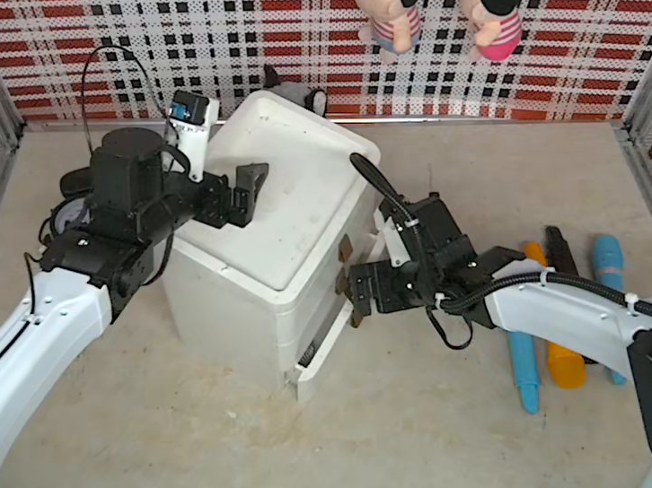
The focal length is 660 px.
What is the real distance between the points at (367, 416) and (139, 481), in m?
0.31
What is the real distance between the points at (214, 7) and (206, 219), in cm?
49.7
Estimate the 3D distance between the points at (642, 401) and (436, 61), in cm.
80.4
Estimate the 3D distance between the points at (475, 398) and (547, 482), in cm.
13.2
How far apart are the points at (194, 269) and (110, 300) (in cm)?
17.9
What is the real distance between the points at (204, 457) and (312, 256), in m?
0.32
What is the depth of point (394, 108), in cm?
127.7
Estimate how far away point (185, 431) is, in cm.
87.9
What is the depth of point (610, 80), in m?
1.21
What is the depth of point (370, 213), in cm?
88.8
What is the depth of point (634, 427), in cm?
51.5
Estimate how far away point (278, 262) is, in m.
0.76
